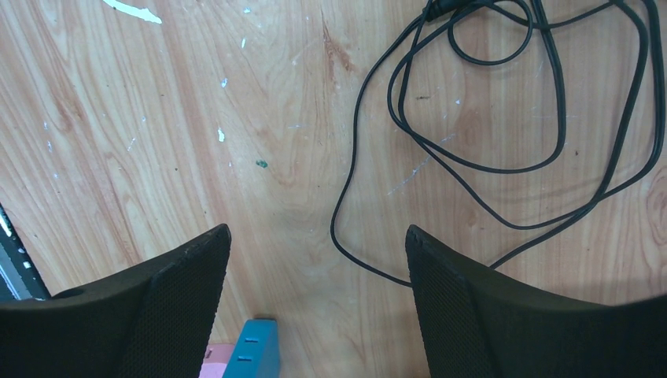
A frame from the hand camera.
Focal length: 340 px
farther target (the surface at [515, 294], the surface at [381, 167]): the surface at [381, 167]
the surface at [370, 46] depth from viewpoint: 15.8 centimeters
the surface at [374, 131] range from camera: 17.1 centimeters
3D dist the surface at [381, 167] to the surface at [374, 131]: 1.9 centimeters
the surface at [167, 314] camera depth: 9.3 centimeters
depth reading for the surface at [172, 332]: 9.6 centimeters
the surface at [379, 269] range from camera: 19.7 centimeters
